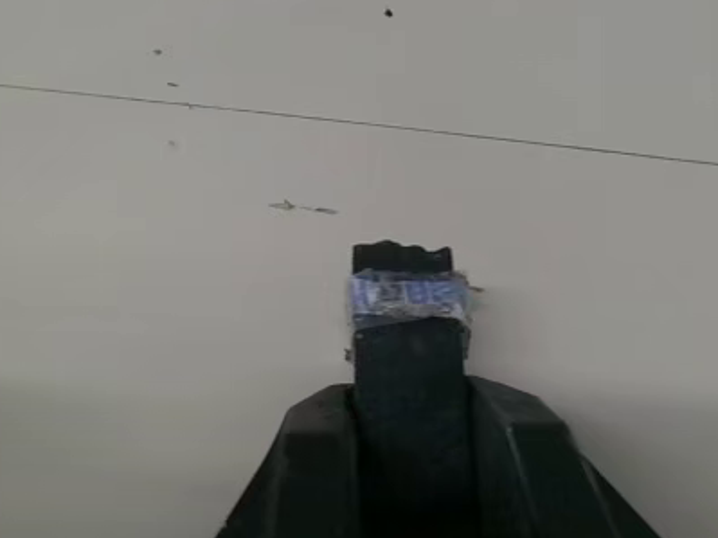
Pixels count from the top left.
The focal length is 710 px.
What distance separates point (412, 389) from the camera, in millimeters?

89 mm

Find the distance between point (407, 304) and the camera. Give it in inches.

3.8 in

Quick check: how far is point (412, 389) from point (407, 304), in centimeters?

1.3 cm

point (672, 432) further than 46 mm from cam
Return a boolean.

true

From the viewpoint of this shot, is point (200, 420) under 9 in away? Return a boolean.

true

